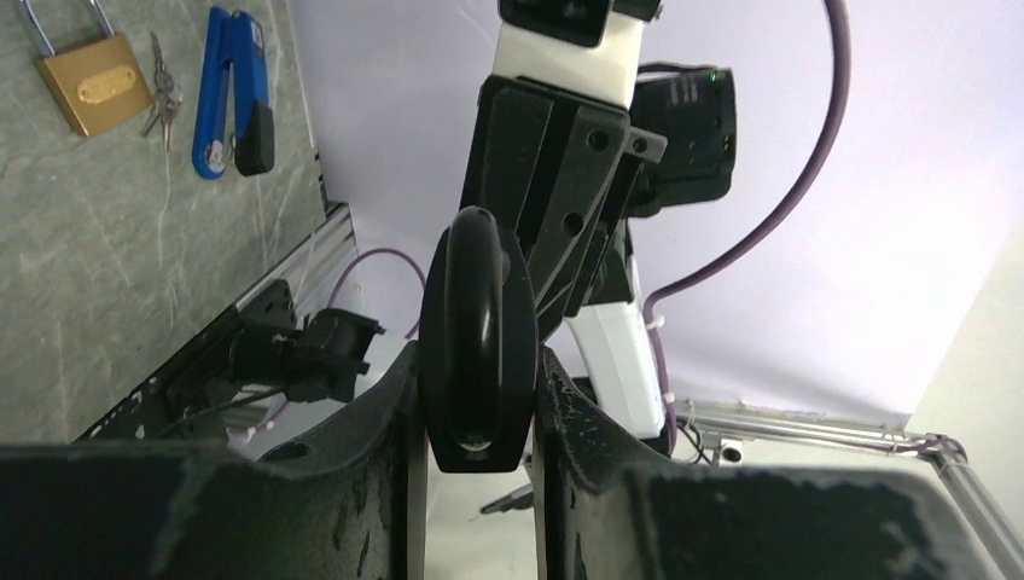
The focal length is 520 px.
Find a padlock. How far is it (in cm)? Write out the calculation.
Position in the image: (94, 77)
Endpoints: (43, 75), (124, 35)
Size in the image = √((124 - 43)² + (75 - 35)²) = 90 px
True size ≈ 6.3 cm
Distance = focal length · true size / size in the image = 520 · 6.3 / 90 = 36.4 cm
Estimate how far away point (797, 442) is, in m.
0.815
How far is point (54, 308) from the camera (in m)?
0.352
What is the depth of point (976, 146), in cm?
58.9
